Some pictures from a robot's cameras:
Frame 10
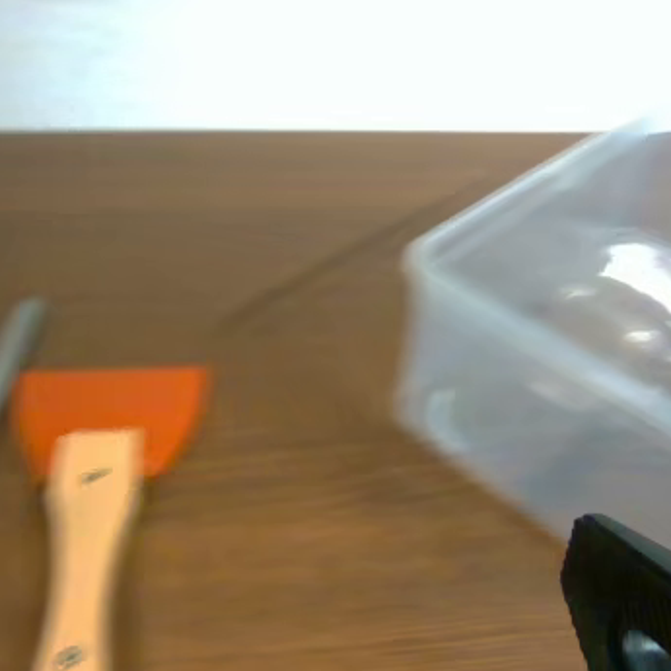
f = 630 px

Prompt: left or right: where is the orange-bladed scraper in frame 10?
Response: left

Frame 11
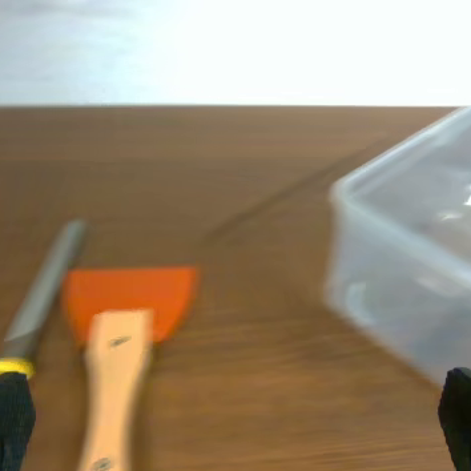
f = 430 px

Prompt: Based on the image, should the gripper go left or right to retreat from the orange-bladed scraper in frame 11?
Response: right

